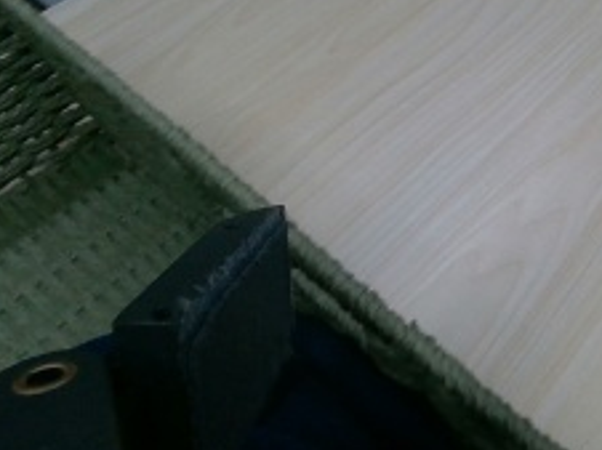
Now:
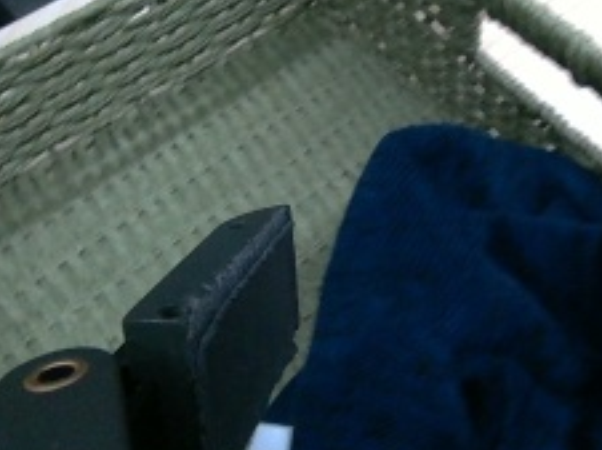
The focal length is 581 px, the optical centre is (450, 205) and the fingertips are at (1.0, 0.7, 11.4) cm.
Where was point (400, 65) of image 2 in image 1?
[187, 202]
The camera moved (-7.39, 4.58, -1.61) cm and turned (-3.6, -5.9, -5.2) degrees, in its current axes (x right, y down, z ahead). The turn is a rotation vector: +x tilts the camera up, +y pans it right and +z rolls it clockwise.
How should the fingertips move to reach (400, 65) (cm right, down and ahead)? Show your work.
Same point in image 1: (187, 202)
Lens distortion: small
Without the rotation = (187, 202) rotated by (3.6, 5.9, 5.2) degrees = (258, 146)
Shift in x = 258 − 400 = -142 px
Pixels from centre = 258 − 450 = -192 px
Depth = (focal length × move right − pixels from centre × move ahead) / shift = (581 × (-7.39) − (-192) × (-1.61)) / (-142) = (-4293.59 − 309.12) / (-142) = -4602.71 / (-142) = 32.4 cm
Right of the camera = (x − centre x) × depth / focal length = (400 − 450) × 32.4 / 581 = -2.8 cm
Down from the camera = (y − centre y) × depth / focal length = (65 − 205) × 32.4 / 581 = -7.8 cm
From the fingertips = (right, down, depth) − fingertips = (-2.8, -7.8, 32.4) − (1.0, 0.7, 11.4) = (-3.8, -8.5, 21.0) cm
Would closing now pinch that exact spot? no
